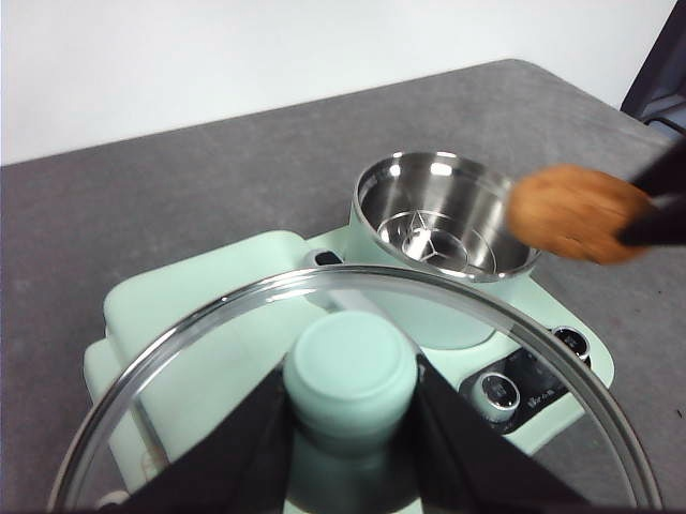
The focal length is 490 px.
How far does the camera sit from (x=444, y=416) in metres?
0.089

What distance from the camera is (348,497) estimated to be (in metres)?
0.106

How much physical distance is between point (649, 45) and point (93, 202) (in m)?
1.462

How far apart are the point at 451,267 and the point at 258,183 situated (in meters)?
0.284

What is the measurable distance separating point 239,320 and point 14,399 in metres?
0.192

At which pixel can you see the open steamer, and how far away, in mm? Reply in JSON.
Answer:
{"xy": [445, 220], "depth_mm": 462}

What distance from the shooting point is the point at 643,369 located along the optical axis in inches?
19.05

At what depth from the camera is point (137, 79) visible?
1.953ft

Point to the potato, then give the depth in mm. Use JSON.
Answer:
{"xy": [573, 210], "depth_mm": 234}

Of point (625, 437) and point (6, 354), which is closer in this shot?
point (625, 437)

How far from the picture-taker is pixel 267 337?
1.128 feet

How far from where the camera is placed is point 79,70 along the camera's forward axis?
1.806 ft

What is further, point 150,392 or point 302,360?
point 150,392

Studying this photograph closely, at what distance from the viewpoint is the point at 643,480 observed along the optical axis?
12.7 centimetres

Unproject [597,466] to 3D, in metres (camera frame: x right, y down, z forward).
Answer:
(0.203, 0.173, 0.404)

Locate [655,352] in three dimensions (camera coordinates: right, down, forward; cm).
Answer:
(31.1, 9.8, 50.1)

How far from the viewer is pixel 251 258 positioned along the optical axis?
395mm

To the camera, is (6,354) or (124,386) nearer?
(124,386)

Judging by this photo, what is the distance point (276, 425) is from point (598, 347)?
403mm
